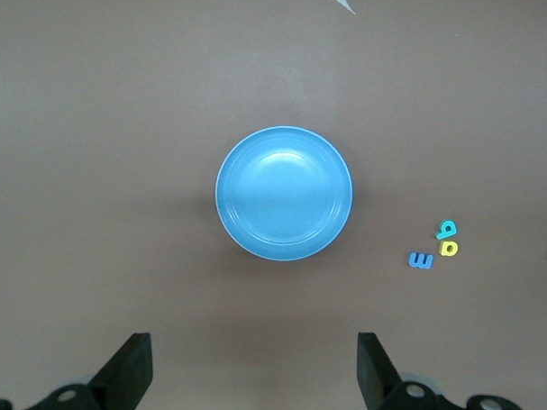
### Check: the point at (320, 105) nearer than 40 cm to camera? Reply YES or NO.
NO.

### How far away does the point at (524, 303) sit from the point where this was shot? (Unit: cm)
It's about 56.2 cm away.

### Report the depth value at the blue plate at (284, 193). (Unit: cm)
Depth: 52.2 cm.

